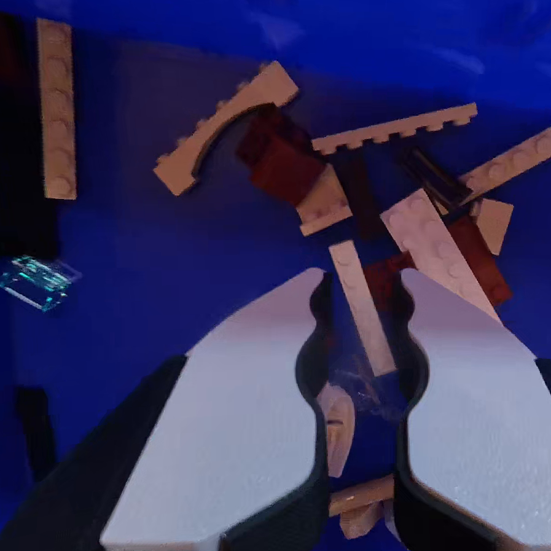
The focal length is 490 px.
Give me the depth of the spot at (61, 545).
Along the camera's viewing axis, the spot at (61, 545) is 7 centimetres out.
Compute the depth of the spot at (485, 533) in camera coordinates.
The spot at (485, 533) lies at roughly 6 centimetres from the camera.
I need to know which is nearer the camera, the spot at (188, 322) or the spot at (232, 421).
In the depth comparison of the spot at (188, 322) and the spot at (232, 421), the closer one is the spot at (232, 421).
How far does the spot at (354, 386) lie from the point of view of this shot?
In this image, the depth of the spot at (354, 386) is roughly 17 centimetres.
How far is the spot at (330, 378) from me, looking through this camera?
The range from the camera to the spot at (330, 378) is 17 centimetres.
What is the direct line distance between the spot at (121, 540) and the spot at (485, 533)?
The distance separating the spot at (121, 540) and the spot at (485, 533) is roughly 5 centimetres.
What's the distance to the spot at (121, 540) from the camera position?
The camera is separated from the spot at (121, 540) by 7 centimetres.
what's the real distance the spot at (330, 378) to the spot at (188, 322)
distance from the spot at (330, 378) to the spot at (188, 322) is roughly 5 centimetres
